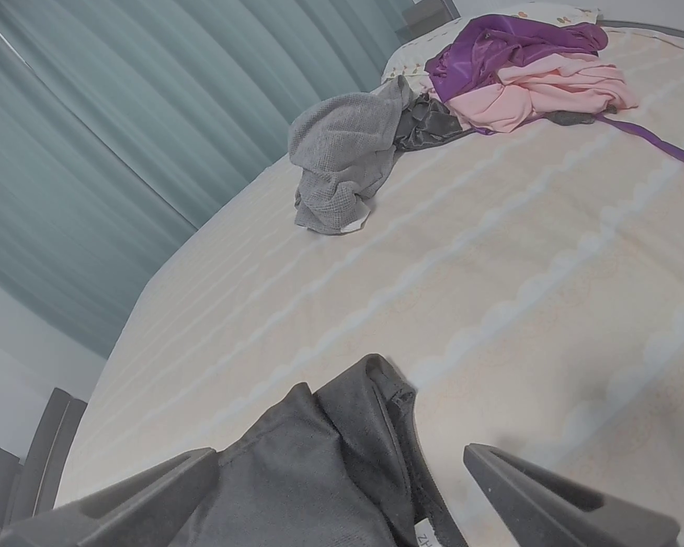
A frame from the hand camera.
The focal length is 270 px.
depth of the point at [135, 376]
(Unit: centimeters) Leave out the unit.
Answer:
46.7
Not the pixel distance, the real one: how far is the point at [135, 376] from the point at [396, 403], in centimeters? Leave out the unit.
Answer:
59.8
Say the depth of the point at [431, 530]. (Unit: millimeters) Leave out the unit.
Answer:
90
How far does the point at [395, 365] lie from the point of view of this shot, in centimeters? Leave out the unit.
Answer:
17.0
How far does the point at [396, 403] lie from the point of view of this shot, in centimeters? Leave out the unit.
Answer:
14.2
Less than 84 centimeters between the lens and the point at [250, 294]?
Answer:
Yes
